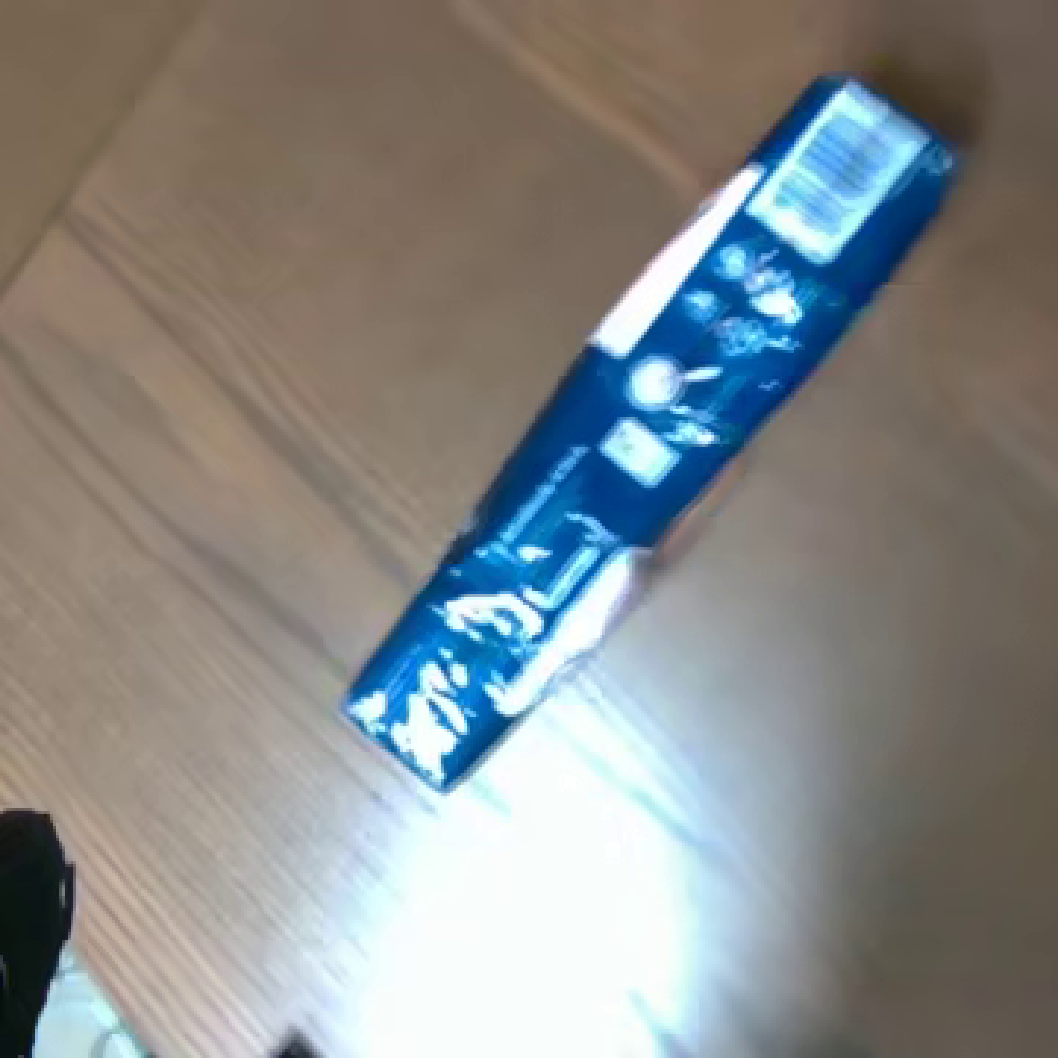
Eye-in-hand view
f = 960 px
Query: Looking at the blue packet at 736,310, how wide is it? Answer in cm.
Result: Roughly 5.9 cm.
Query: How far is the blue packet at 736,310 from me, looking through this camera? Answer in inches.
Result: Its depth is about 12.0 in.
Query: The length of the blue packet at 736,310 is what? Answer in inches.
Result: It's about 10.3 in long.
